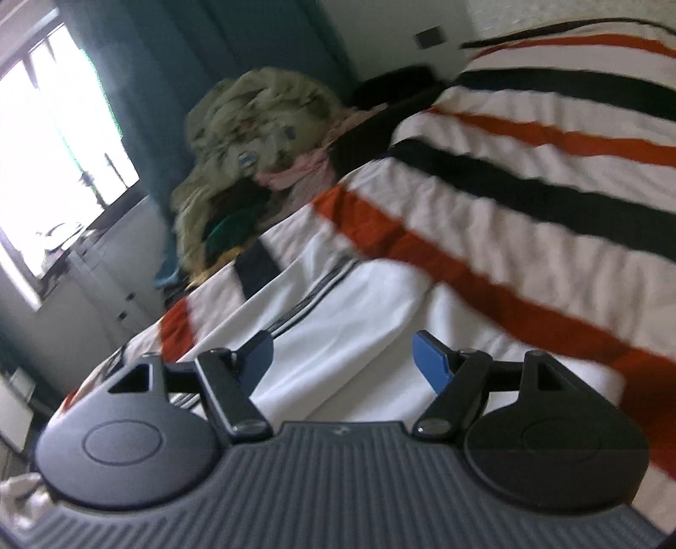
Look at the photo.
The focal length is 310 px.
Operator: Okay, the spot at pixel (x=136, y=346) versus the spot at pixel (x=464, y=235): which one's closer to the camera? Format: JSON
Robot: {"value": "spot at pixel (x=464, y=235)"}
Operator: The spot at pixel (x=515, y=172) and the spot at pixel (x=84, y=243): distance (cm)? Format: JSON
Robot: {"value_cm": 185.1}
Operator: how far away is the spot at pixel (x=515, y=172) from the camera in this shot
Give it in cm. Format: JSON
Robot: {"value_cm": 44.6}
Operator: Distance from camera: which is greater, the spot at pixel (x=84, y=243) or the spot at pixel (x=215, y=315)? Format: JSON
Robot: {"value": "spot at pixel (x=84, y=243)"}
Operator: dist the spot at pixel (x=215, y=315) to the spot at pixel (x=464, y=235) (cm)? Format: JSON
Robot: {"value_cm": 41.7}
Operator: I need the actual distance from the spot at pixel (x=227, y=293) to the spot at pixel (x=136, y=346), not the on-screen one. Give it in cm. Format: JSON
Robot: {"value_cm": 24.3}
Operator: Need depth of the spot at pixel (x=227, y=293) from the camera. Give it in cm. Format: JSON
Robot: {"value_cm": 53.5}
